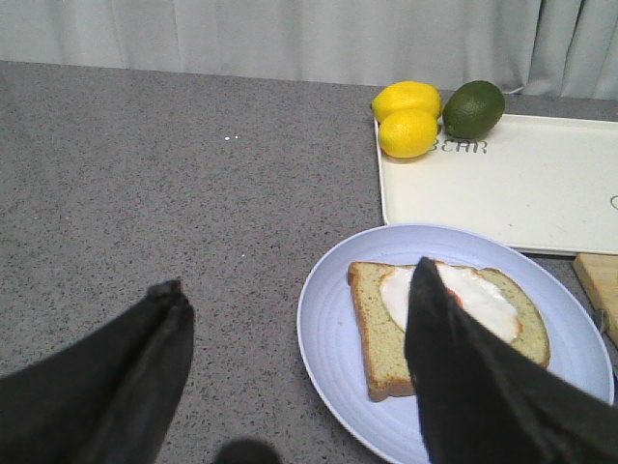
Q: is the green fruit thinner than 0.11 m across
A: Yes.
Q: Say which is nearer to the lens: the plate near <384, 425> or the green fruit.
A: plate
